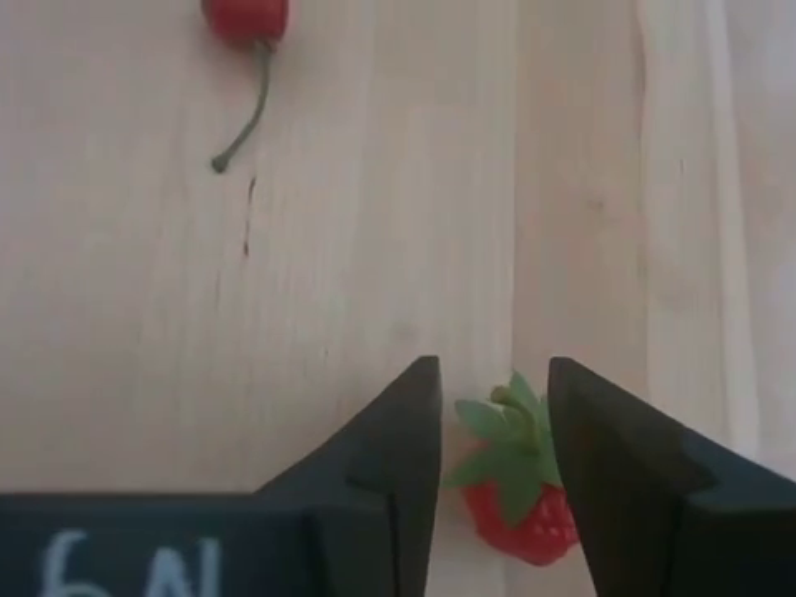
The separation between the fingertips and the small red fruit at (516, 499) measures 3.3 cm.
